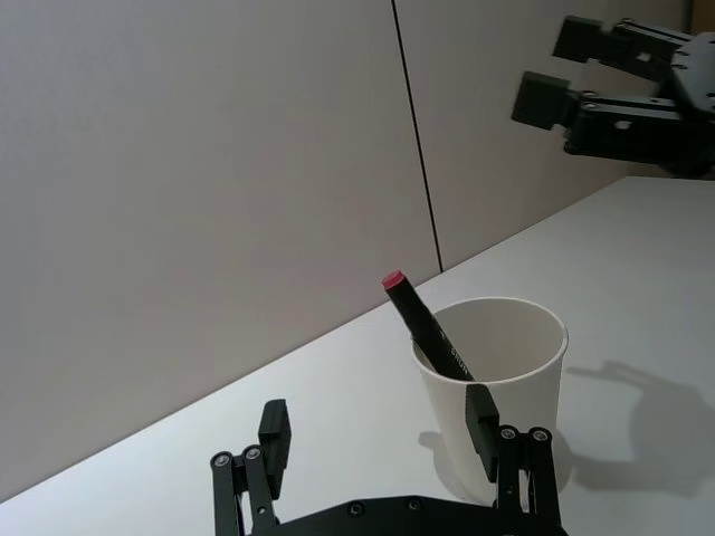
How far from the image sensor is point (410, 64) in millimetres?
495

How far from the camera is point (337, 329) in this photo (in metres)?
0.520

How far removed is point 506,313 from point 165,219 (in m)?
0.303

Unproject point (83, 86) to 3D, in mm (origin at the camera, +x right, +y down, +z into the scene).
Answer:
(-219, -139, 346)

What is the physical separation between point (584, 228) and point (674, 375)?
320 millimetres

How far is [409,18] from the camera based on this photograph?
0.481m

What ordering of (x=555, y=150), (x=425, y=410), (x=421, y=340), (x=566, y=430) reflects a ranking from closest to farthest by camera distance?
(x=421, y=340) < (x=566, y=430) < (x=425, y=410) < (x=555, y=150)

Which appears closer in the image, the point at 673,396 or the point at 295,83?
the point at 673,396

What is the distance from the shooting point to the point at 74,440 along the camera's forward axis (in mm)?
396

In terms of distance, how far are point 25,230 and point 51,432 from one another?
18.0 centimetres

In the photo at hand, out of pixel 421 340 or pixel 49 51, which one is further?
pixel 49 51

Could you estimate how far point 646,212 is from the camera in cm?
62.4

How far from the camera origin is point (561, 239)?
608 mm

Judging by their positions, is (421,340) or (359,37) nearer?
(421,340)

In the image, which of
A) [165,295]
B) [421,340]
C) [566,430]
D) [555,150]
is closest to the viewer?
[421,340]

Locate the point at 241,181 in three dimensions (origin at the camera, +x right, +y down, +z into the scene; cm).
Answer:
(-11.5, -7.8, 42.9)

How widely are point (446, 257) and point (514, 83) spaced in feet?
0.812

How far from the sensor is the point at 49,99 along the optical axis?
336 mm

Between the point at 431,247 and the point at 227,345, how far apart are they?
280 millimetres

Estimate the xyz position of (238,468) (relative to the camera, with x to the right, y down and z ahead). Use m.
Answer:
(-0.042, 0.073, 0.153)

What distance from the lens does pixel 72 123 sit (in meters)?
0.347

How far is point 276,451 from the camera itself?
16.0cm

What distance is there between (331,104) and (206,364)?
29.8 centimetres
